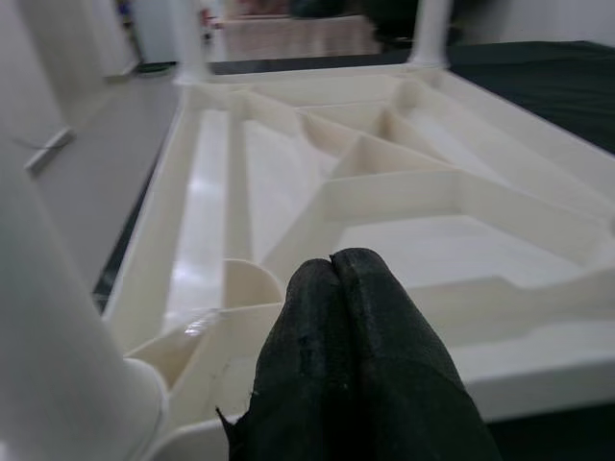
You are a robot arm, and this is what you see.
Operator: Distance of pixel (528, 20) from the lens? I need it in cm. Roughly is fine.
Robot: 89 centimeters
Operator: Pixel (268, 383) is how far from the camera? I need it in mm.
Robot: 64 millimeters
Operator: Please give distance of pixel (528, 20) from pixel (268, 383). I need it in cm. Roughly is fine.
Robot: 108 centimeters
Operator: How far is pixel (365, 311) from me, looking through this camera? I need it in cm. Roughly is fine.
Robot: 7 centimeters
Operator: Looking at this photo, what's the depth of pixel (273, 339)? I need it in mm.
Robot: 70 millimeters
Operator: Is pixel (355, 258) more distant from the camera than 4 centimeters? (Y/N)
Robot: Y
